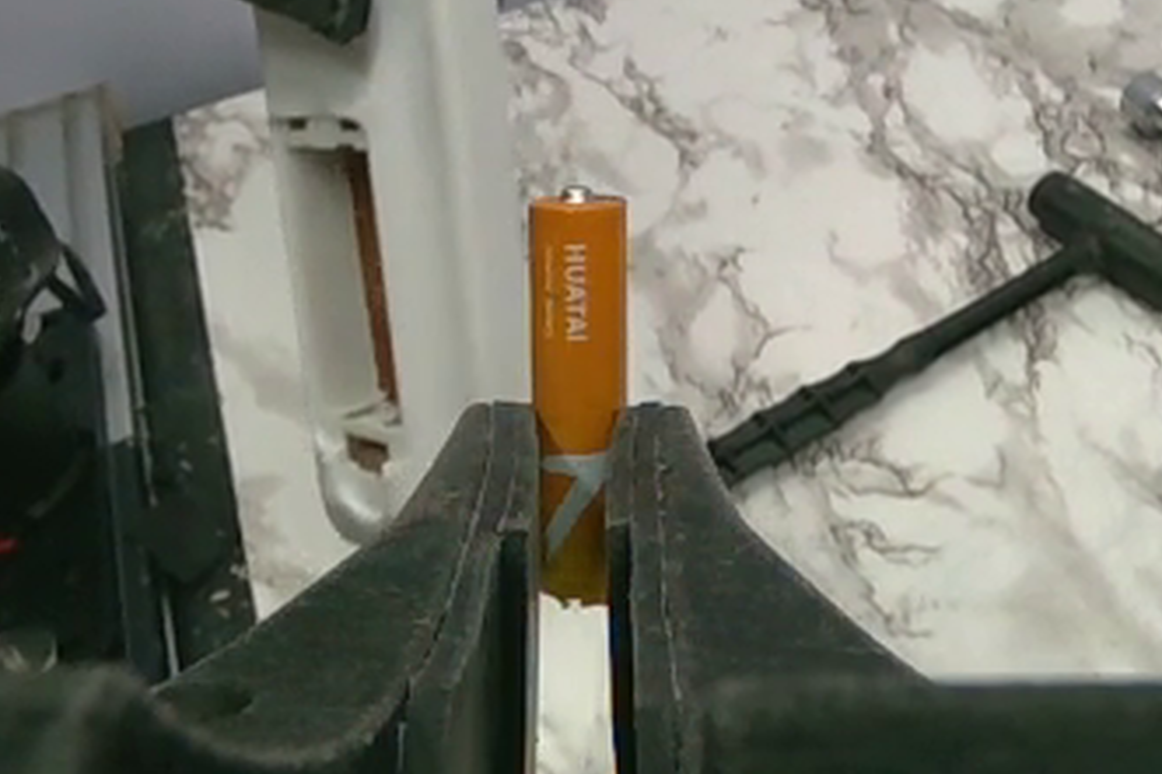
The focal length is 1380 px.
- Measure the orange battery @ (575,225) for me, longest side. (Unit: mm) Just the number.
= 43
